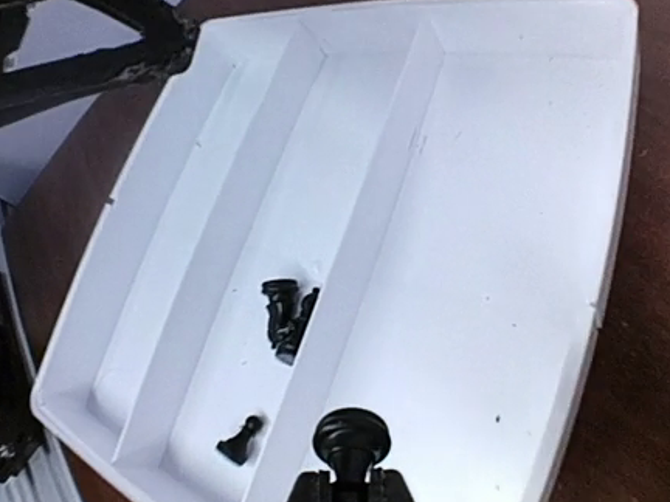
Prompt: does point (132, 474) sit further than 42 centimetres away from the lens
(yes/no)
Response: no

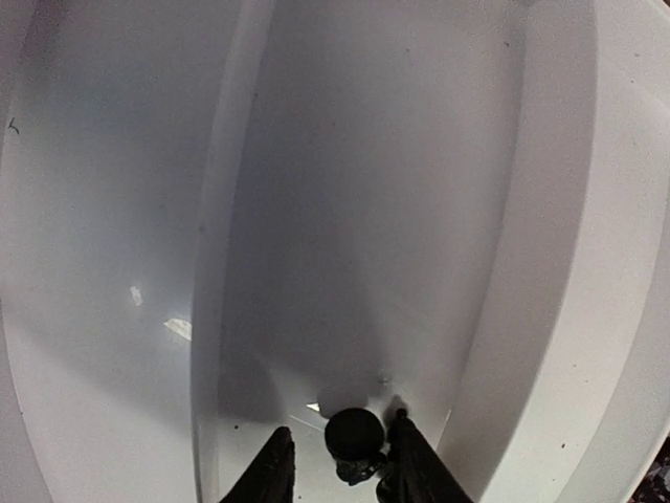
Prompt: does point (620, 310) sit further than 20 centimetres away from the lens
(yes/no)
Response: no

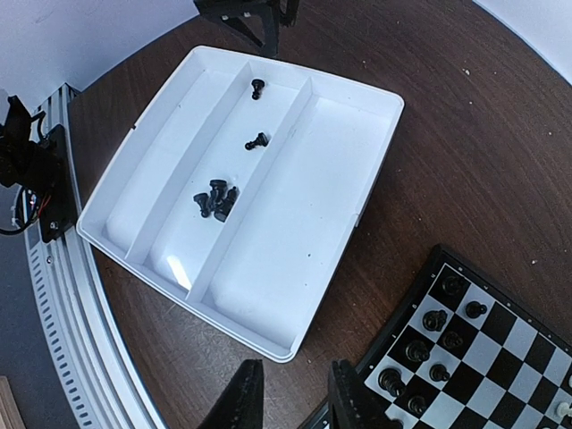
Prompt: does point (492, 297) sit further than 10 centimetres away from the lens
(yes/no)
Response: yes

